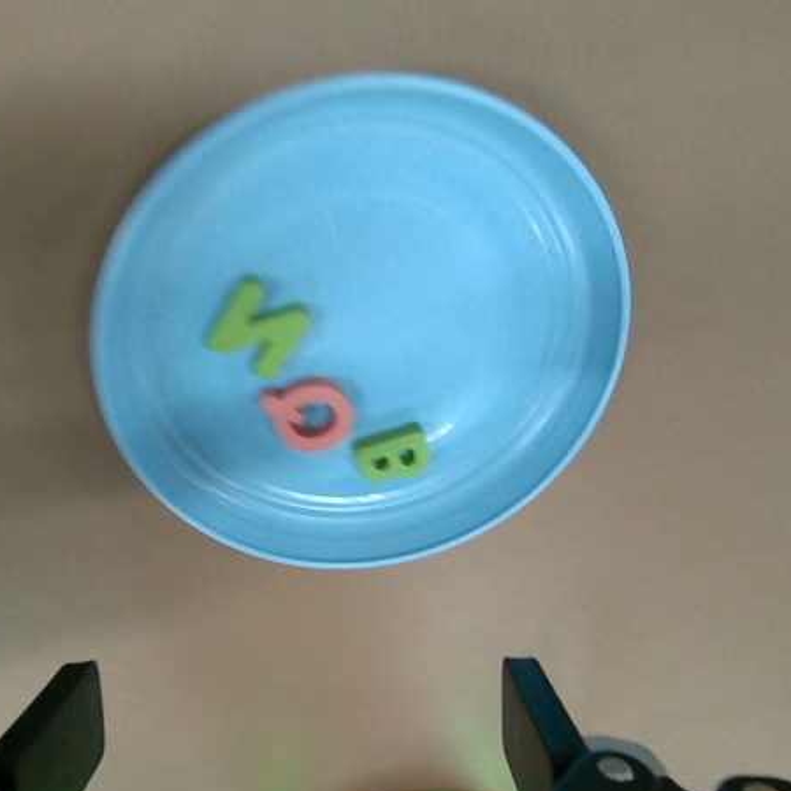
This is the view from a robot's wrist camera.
Robot, how far forward along the tool axis is the small green foam letter at (243, 326) from your fingertips? Reply in plain English.

It's 98 millimetres.

Tell me whether the blue plate at (426, 246) is left or right of the end effector. Reply in plain English.

Hmm, right.

quick check: the small green foam letter at (243, 326) left or right of the tool tip
Reply in plain English.

The small green foam letter at (243, 326)? left.

